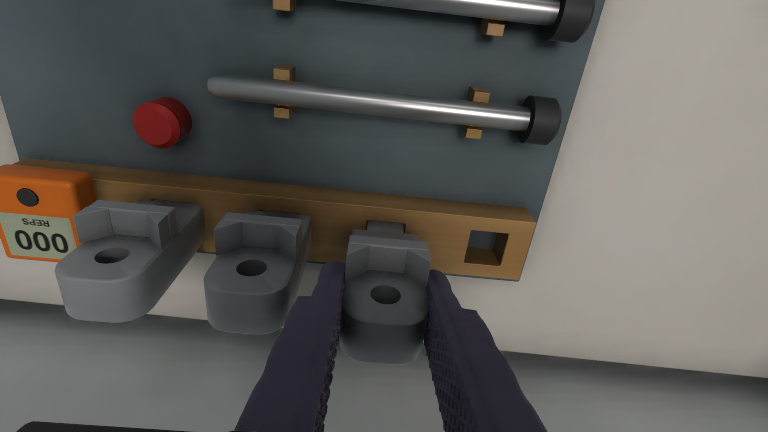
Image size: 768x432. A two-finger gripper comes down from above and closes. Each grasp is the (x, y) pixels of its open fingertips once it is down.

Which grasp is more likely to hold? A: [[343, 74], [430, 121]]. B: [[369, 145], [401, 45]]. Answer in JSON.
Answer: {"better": "B", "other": "too_narrow"}

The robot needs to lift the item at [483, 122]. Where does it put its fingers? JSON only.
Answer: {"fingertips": [[381, 130], [387, 64]]}

